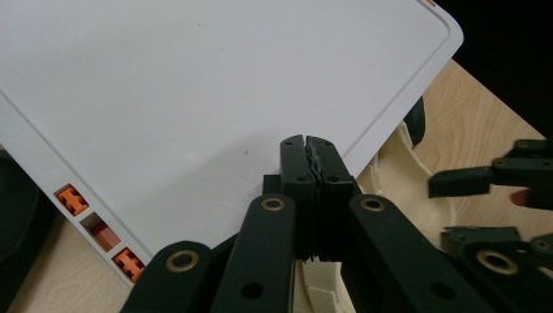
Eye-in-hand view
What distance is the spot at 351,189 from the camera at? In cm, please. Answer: 7.6 centimetres
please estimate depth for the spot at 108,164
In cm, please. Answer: 9.5 centimetres
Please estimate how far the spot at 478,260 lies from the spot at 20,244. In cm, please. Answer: 25.7 centimetres
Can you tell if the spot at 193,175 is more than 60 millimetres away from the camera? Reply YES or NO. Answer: YES
